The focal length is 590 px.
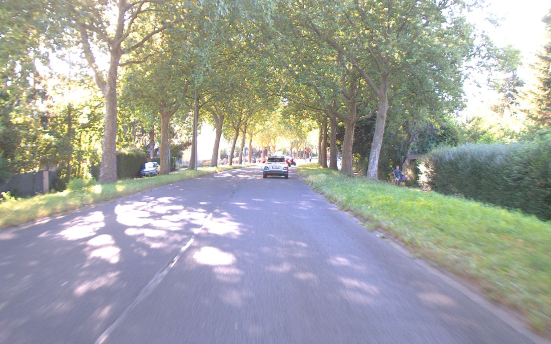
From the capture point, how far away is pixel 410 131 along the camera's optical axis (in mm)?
52915

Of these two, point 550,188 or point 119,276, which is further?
point 550,188

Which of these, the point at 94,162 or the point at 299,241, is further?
the point at 94,162

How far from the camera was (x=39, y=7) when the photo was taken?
627 inches

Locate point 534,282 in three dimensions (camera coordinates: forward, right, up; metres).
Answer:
(6.62, 2.88, -1.18)

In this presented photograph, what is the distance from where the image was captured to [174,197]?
21.4m

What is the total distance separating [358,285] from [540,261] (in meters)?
2.42

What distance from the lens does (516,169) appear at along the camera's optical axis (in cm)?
2413

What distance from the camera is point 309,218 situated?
581 inches

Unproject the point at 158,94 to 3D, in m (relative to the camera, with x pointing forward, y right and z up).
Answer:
(39.06, -7.82, 4.92)

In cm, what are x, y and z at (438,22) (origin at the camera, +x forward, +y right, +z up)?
(3173, 883, 773)

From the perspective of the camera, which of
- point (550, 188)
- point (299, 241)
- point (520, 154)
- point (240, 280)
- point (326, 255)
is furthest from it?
point (520, 154)

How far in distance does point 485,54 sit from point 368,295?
29577 mm

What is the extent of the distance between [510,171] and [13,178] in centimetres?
2430

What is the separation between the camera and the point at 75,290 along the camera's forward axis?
6596 mm

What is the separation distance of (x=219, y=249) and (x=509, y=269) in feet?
14.6

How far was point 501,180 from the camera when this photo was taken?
26.0m

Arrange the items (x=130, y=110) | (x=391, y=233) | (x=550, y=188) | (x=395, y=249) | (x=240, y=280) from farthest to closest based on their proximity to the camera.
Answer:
1. (x=130, y=110)
2. (x=550, y=188)
3. (x=391, y=233)
4. (x=395, y=249)
5. (x=240, y=280)

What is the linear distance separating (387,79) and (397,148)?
1814cm

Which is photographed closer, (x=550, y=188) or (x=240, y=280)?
(x=240, y=280)

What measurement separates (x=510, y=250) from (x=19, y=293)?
6579 mm

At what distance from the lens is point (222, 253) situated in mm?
9096

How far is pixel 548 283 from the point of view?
6363 millimetres
